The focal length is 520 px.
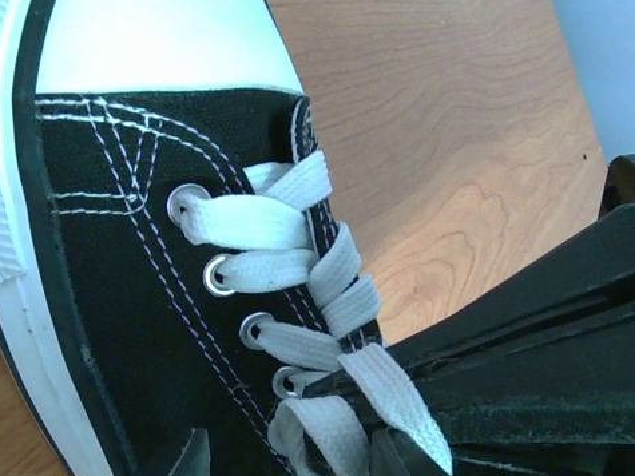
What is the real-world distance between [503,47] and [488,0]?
0.114ft

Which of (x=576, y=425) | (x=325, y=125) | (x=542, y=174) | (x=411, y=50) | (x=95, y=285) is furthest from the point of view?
(x=542, y=174)

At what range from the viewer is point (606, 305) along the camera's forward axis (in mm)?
93

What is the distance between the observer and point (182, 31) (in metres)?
0.11

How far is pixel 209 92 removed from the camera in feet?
0.37

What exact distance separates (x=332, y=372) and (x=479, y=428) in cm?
3.9

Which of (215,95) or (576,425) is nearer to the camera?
(576,425)

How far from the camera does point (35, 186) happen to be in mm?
95

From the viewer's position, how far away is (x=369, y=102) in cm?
24.4

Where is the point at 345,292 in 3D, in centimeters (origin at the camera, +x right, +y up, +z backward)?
(0.6, -1.2, -11.9)

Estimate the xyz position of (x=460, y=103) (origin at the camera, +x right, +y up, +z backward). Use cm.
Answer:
(8.4, 7.9, -31.9)

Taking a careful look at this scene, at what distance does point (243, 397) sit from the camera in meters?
0.12

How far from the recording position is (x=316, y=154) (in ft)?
0.41

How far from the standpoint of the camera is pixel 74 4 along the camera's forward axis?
0.335 ft

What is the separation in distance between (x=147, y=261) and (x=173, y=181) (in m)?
0.02

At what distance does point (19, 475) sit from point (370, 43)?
0.744ft

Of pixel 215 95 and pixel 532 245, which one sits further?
pixel 532 245

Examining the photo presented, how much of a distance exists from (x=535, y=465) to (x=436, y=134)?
0.21 m

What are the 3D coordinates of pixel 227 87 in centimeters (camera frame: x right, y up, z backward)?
(-2.0, 3.3, -11.7)

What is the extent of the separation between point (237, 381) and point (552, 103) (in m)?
0.43

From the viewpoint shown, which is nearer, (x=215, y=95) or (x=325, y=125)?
(x=215, y=95)

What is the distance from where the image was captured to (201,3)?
11.8 cm

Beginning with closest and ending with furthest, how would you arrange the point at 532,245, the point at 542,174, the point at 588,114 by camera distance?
the point at 532,245, the point at 542,174, the point at 588,114
